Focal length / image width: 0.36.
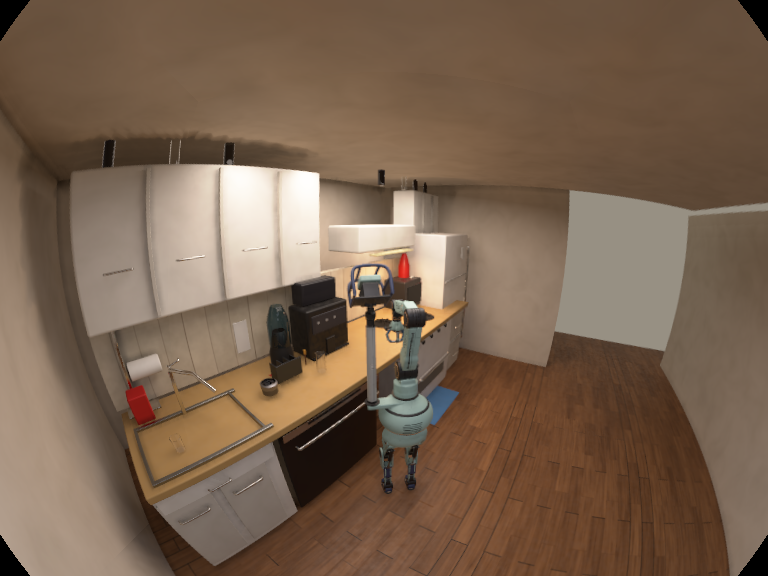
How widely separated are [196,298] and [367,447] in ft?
6.056

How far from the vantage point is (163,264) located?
1.224m

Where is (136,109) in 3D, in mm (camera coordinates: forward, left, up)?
(667, 1089, 786)

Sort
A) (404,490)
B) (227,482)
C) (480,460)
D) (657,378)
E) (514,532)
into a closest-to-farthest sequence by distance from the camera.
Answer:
(227,482), (514,532), (404,490), (480,460), (657,378)

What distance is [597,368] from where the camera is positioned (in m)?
3.314

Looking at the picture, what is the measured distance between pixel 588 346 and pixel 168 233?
5975 millimetres

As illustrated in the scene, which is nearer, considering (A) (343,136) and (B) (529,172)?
(A) (343,136)

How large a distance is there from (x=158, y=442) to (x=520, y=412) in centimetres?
331.8

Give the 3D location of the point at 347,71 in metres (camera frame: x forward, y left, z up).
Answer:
(0.800, 0.136, 0.810)

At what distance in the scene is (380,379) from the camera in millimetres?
2786

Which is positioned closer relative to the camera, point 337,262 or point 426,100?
point 426,100

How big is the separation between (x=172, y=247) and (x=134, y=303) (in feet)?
1.312

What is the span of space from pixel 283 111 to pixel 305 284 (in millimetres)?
1272

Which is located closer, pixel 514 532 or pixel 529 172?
pixel 514 532

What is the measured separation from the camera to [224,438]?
3.804ft

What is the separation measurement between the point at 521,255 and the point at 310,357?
3.093 meters

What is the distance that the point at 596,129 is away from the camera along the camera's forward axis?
3.206ft

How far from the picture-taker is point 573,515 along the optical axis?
1.244 m

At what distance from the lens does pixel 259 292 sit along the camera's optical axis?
183.2 cm

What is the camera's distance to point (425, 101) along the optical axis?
1.076 m

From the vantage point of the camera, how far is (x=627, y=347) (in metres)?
3.810

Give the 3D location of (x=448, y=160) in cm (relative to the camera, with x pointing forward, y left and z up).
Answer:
(230.9, -59.6, 117.8)

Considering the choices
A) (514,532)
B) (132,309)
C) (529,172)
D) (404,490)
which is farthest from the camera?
(529,172)
